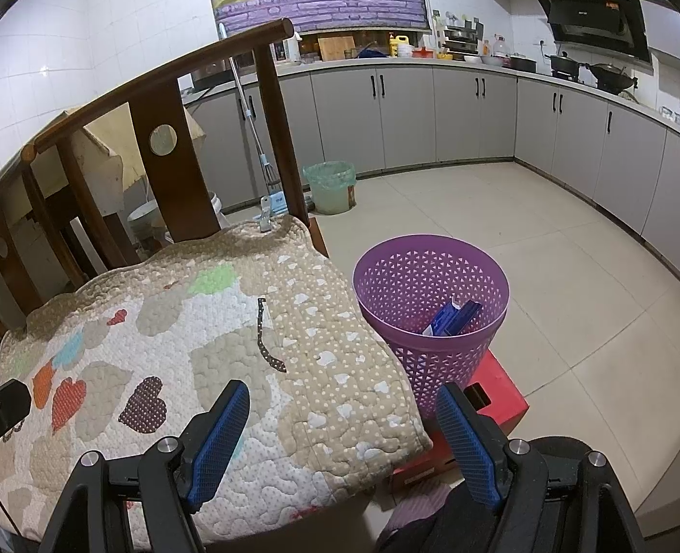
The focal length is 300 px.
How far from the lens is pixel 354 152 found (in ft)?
5.517

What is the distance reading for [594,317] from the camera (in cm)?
75.0

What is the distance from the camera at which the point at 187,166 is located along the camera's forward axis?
16.06 inches

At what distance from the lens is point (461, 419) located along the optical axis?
0.085 meters

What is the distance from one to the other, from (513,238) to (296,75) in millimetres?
1348

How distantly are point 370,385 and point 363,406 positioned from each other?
2.0cm

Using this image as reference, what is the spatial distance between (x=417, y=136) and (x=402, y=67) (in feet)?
1.549

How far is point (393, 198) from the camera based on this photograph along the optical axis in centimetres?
154.2

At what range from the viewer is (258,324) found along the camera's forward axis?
327 millimetres

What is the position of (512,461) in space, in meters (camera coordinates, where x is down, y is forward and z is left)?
(0.050, 0.061, -0.049)

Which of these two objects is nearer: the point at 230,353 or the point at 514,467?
the point at 514,467

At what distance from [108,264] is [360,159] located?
5.090 ft

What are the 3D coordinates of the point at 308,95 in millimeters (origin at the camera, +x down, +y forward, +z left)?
(-995, 1405, 170)

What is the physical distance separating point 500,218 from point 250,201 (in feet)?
4.497

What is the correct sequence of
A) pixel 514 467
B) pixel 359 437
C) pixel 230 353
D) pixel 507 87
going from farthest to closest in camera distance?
pixel 507 87 > pixel 230 353 > pixel 359 437 > pixel 514 467

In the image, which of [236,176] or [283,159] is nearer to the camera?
[283,159]

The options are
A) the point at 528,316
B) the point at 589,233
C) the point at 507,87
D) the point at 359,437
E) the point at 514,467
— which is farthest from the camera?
the point at 507,87

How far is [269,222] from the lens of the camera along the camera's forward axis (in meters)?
0.516

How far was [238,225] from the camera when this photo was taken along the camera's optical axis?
505 millimetres

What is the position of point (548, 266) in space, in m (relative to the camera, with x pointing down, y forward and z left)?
(-0.061, 0.983, -0.834)

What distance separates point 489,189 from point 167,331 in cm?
175.4

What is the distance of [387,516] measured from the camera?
1.480ft
